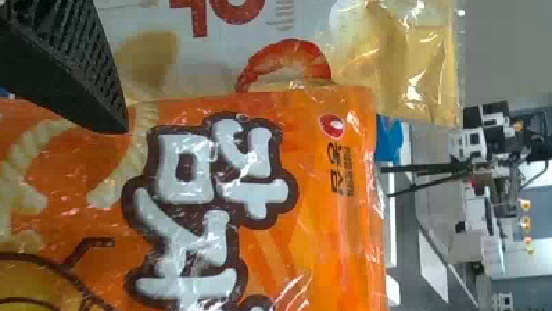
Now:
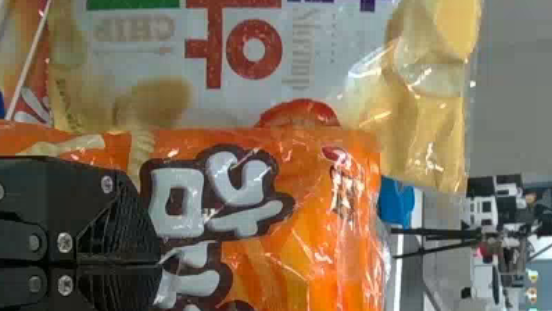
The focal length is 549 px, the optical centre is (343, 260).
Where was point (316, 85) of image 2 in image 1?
[301, 24]
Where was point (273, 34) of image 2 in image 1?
out of view
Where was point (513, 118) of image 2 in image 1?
[496, 44]
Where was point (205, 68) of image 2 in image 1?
[191, 17]
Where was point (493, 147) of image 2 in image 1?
[477, 77]
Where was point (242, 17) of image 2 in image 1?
out of view
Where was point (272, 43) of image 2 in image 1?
out of view
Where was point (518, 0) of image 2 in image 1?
out of view
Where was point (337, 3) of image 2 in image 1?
out of view
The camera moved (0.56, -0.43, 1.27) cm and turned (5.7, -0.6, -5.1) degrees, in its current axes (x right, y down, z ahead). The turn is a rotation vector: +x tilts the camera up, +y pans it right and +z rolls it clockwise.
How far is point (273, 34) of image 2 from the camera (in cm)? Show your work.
In image 1: out of view, so can't triangulate
Depth by eye ≈ 26.5 cm
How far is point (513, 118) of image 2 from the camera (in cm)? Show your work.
In image 1: (496, 44)
Lens distortion: small
Without the rotation = (496, 44) rotated by (-5.7, 0.6, 5.1) degrees = (513, 118)
Parallax in x = 513 − 513 = 0 px, too small to triangulate
Depth by eye ≈ 194.9 cm
